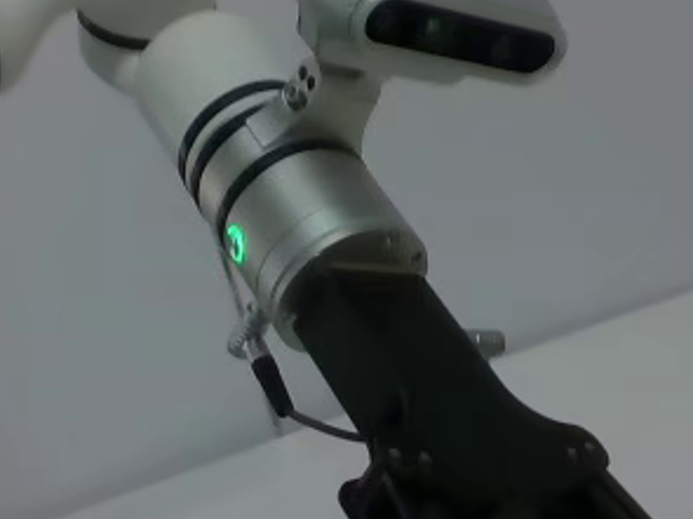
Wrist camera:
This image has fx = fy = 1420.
Estimate how far from the lens the spot at 593,90 is. (Unit: millimetres) A rough figure will do.
956
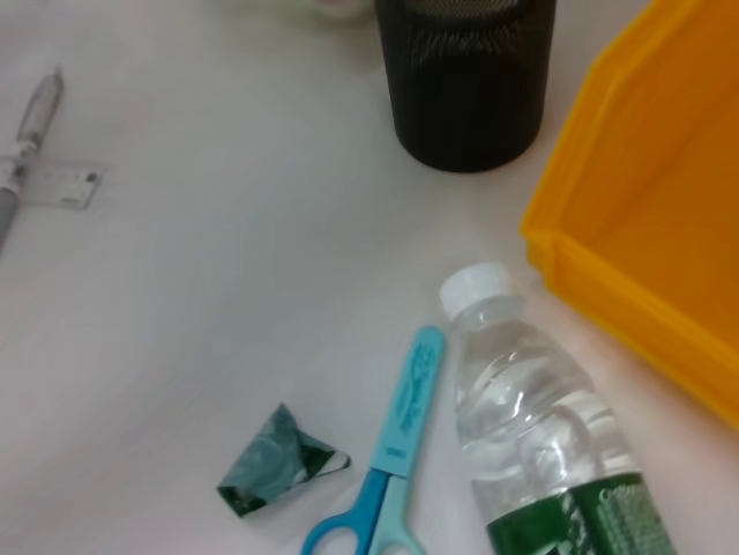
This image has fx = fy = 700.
Estimate how far from the lens the spot at 224,38 is. (Unit: millimetres) A rough figure will do.
432
